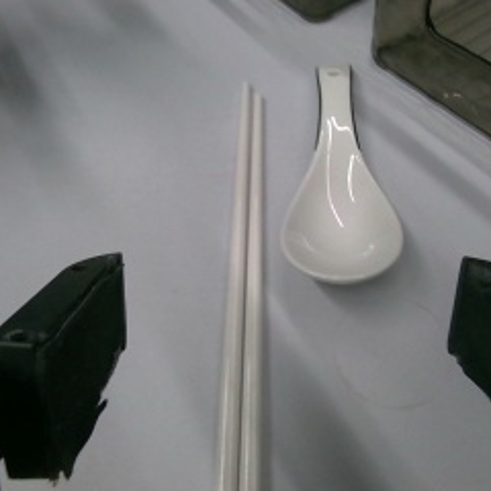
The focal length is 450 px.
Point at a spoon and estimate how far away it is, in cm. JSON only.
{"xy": [340, 230], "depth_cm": 17.5}
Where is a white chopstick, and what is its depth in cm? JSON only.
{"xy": [244, 412], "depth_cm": 14.8}
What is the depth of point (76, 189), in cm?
21.4
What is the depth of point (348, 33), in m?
0.24
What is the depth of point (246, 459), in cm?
14.0
